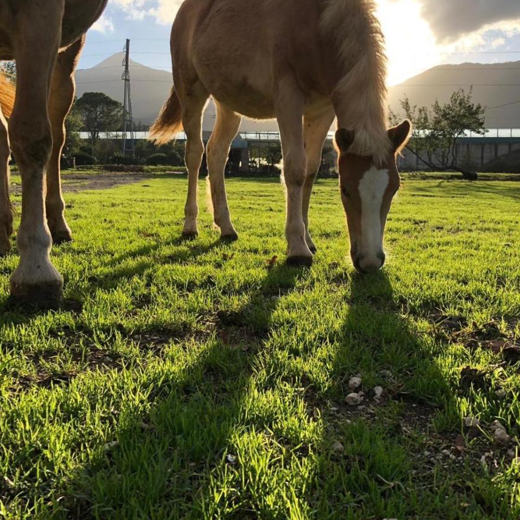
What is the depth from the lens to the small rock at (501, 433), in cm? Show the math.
Opposite edges: (493, 421), (506, 444)
Physical span parallel to the image plane ≈ 9.2 cm
Span in the image = √((506 − 493)² + (444 − 421)²) = 26 px
Focal length ≈ 440 px
Depth = focal length × physical span ÷ span in the image = 440 × 9.2 ÷ 26 = 155.7 cm
